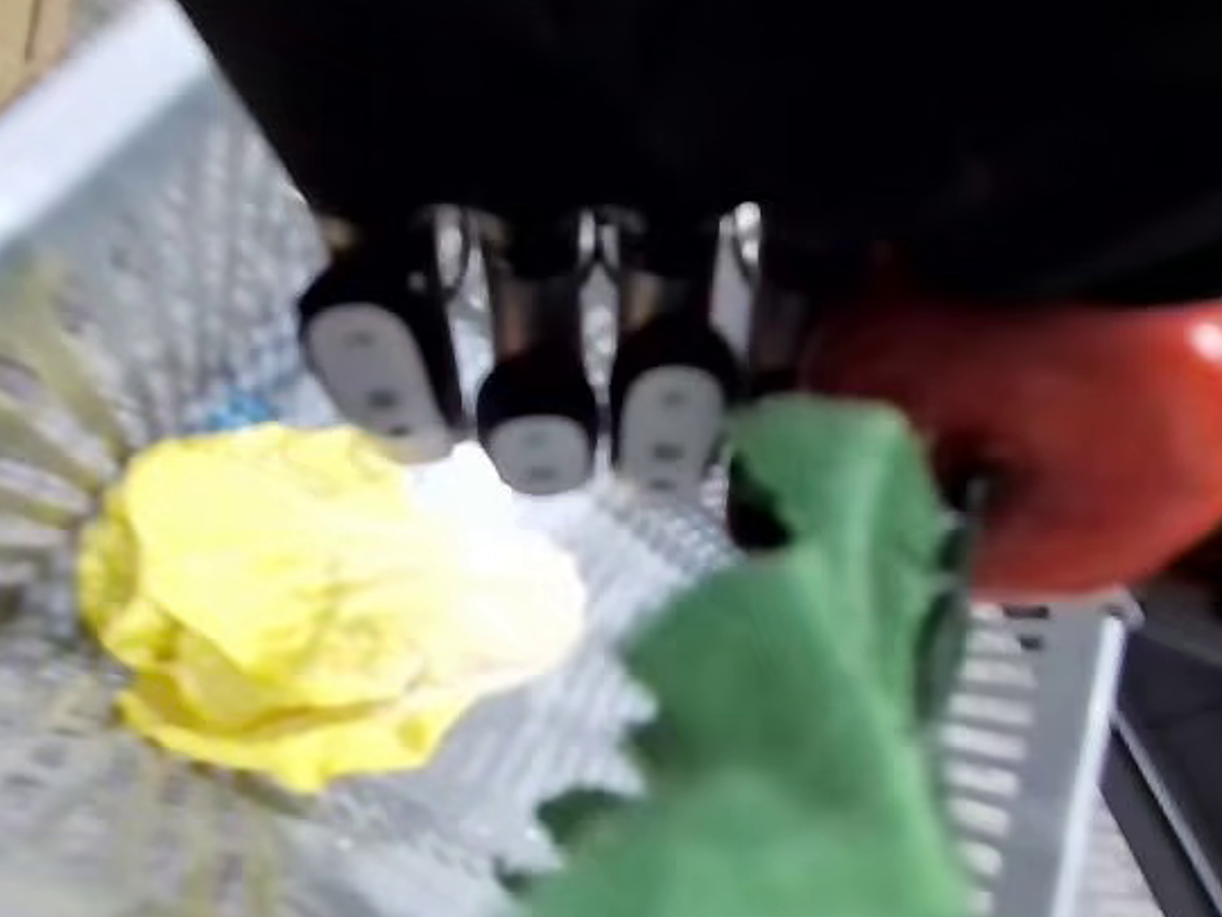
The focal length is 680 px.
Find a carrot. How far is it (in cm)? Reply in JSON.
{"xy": [1087, 438], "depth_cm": 7.4}
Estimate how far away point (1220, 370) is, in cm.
6.8
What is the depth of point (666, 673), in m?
0.07
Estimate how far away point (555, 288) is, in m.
0.09
